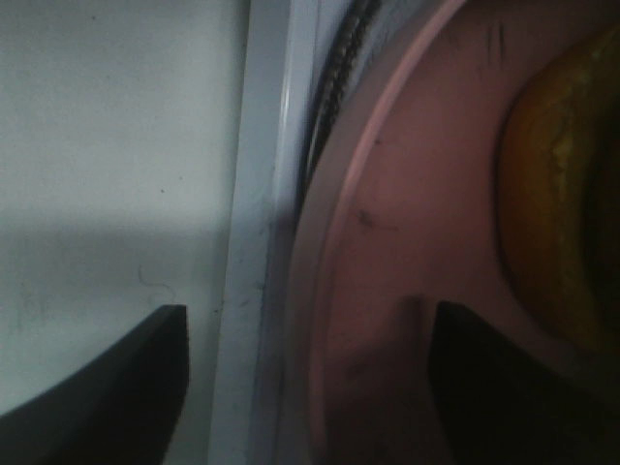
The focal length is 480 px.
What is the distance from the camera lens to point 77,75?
142mm

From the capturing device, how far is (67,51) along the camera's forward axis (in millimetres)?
140

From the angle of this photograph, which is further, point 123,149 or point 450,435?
point 123,149

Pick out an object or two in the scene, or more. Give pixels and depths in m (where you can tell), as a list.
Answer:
- pink plate [407, 194]
- burger [557, 194]: 0.144 m

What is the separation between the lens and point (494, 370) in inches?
3.50

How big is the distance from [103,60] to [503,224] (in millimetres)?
136

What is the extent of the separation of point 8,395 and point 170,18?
0.397 ft

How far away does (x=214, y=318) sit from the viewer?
167 mm

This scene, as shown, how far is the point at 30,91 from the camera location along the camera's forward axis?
0.448 ft

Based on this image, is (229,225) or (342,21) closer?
(342,21)

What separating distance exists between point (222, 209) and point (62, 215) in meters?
0.048

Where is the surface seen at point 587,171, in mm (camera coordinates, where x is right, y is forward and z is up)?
(82, 145, 12)

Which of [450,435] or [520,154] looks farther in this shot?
[520,154]

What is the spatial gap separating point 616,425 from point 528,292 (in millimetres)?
99

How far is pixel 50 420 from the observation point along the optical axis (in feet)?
0.228

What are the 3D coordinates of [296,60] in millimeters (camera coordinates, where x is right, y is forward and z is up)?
(-3, 126, 40)

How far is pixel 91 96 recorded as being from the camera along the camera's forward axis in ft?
0.473

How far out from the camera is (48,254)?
14.0 centimetres
